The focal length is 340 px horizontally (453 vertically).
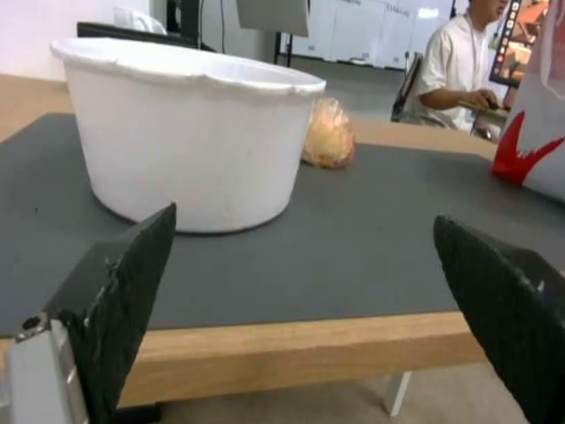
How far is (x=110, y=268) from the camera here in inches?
3.49

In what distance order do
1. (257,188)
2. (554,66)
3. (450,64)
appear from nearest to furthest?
(257,188)
(554,66)
(450,64)

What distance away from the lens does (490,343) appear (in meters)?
0.103

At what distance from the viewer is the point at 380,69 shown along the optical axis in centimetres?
314.3

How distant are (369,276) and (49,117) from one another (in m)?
0.486

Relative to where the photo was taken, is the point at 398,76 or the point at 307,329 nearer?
the point at 307,329

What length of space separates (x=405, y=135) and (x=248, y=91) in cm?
67.5

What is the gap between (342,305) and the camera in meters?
0.253

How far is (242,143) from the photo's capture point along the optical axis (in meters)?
0.272

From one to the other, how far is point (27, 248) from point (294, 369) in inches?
8.01

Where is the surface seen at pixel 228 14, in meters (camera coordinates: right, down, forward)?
(-0.456, -1.235, 2.829)

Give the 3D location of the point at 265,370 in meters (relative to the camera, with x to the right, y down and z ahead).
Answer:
(-0.011, 0.077, 0.215)

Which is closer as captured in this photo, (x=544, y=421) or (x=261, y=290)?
(x=544, y=421)

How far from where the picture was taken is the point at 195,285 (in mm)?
241

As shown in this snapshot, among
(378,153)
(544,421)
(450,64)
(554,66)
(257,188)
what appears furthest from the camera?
(450,64)

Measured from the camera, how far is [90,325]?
76 millimetres

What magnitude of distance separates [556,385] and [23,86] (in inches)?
31.93

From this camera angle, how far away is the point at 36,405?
0.060 metres

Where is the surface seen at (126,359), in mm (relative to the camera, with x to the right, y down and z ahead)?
(-45, 32, 94)

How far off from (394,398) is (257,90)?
1.149m

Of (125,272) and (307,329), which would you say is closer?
(125,272)

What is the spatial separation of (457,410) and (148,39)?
1378 millimetres

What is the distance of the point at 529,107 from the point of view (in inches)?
20.29
